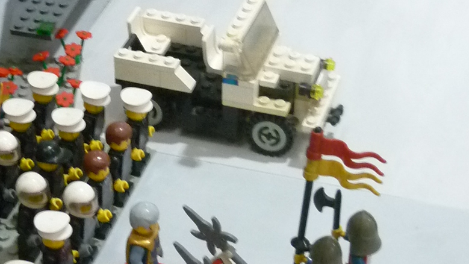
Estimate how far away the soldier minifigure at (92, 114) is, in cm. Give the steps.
Opposite edges: (94, 80), (94, 149)
Physical span ≈ 3.3 cm
Span in pixels = 149 - 80 = 69 px
Focal length ≈ 1170 px
Depth = focal length · physical span / span in pixels = 1170 · 3.3 / 69 = 56.0 cm
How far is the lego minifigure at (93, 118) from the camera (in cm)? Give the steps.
Opposite edges: (95, 81), (95, 149)
Physical span ≈ 3.3 cm
Span in pixels = 149 - 81 = 68 px
Depth = focal length · physical span / span in pixels = 1170 · 3.3 / 68 = 56.8 cm
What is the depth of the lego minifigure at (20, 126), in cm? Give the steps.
Opposite edges: (8, 98), (32, 168)
Physical span ≈ 3.5 cm
Span in pixels = √((32 - 8)² + (168 - 98)²) = 74 px
Depth = focal length · physical span / span in pixels = 1170 · 3.5 / 74 = 55.3 cm
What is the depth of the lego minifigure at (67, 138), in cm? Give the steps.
Opposite edges: (70, 106), (70, 167)
Physical span ≈ 2.9 cm
Span in pixels = 167 - 106 = 61 px
Depth = focal length · physical span / span in pixels = 1170 · 2.9 / 61 = 55.6 cm
